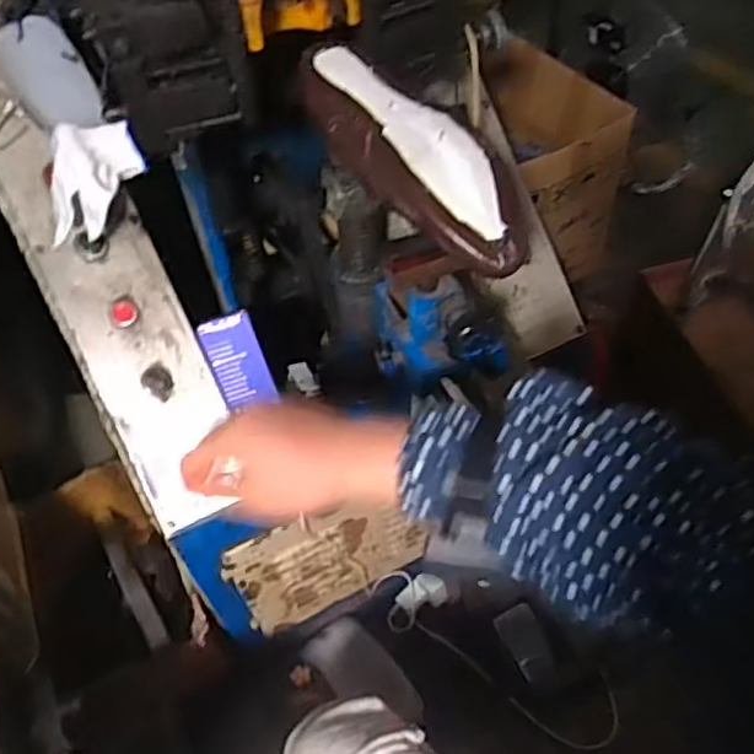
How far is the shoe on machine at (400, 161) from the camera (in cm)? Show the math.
Opposite edges: (300, 68), (528, 252)
Real size ≈ 25.5 cm
Size in the image = √((528 - 300)² + (252 - 68)²) = 293 px
Focal length ≈ 710 px
Depth = focal length · real size / size in the image = 710 · 25.5 / 293 = 61.8 cm
